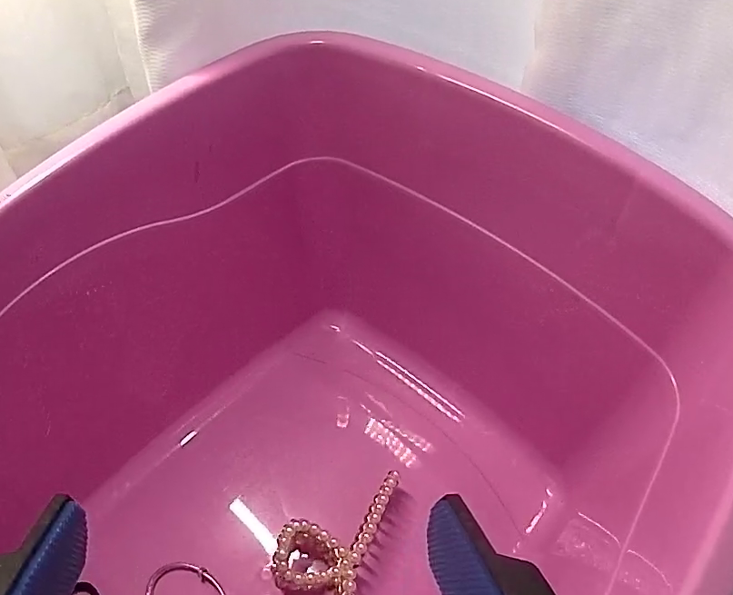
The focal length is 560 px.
(1) What's the length of the vector from the point at (167, 437) to the point at (539, 381)? (Unit: centimeters) No need to be exact.
Solution: 21
(2) Find the depth of the point at (54, 492). (Unit: centimeters) No need to be exact.
Solution: 25
(3) Please tell me the depth of the point at (572, 298) as seen from the camera. (Unit: centimeters) No need to be exact.
Solution: 23
